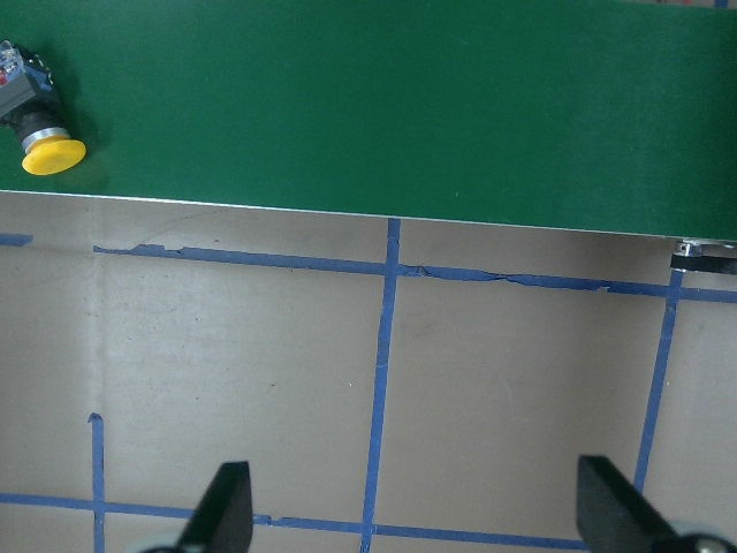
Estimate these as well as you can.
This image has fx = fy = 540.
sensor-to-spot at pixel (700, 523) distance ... 48.4 cm.
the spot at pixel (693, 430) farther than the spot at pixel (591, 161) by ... 11.0 cm.
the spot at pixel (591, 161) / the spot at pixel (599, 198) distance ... 2.5 cm.
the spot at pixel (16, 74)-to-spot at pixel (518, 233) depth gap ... 10.8 cm.
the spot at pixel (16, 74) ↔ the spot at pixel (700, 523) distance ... 64.7 cm.
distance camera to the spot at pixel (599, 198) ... 36.1 cm.
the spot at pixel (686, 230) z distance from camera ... 36.3 cm.
